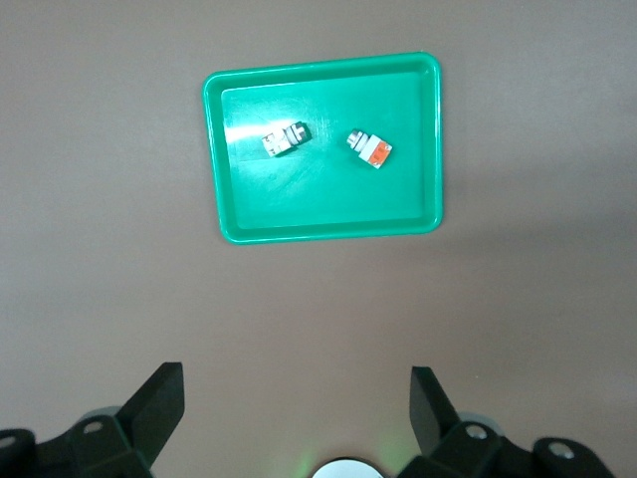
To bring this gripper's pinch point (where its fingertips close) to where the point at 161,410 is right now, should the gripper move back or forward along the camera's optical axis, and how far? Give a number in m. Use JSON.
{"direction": "back", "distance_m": 0.033}

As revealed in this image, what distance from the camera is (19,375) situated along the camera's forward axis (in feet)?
2.303

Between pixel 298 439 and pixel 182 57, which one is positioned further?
pixel 298 439

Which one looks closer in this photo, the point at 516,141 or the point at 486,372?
the point at 516,141

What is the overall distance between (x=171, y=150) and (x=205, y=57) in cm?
14.7

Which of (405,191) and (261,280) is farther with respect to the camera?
(261,280)

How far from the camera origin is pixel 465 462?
0.092m

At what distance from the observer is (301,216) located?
0.606 meters

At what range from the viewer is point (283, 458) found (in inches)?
28.11

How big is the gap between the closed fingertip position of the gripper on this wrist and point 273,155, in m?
0.468

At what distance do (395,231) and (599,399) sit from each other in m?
0.466

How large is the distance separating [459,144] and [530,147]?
10.4cm

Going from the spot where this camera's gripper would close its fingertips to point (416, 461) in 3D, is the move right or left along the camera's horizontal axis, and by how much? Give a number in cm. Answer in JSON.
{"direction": "right", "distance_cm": 3.2}

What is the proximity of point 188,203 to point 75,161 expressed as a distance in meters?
0.190

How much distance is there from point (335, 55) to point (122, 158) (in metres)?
0.361

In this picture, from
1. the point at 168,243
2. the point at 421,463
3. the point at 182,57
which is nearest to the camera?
the point at 421,463

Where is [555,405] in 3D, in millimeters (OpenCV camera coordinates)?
(403, 279, 658)

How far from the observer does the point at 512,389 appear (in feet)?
2.149

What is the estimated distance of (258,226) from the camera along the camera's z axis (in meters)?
0.614

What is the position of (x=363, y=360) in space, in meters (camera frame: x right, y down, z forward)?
(0.072, 0.201, 0.657)

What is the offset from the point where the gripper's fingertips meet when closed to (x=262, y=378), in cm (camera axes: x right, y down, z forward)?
(-9.4, 17.6, 51.2)

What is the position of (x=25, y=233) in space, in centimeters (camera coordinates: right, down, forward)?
(-49.3, -1.6, 63.6)

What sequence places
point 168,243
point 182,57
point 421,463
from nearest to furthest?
1. point 421,463
2. point 182,57
3. point 168,243

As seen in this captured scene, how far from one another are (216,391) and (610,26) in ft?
2.700

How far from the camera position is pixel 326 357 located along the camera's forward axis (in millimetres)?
660

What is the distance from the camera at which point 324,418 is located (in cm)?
68.9

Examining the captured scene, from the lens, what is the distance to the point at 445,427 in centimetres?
11.3
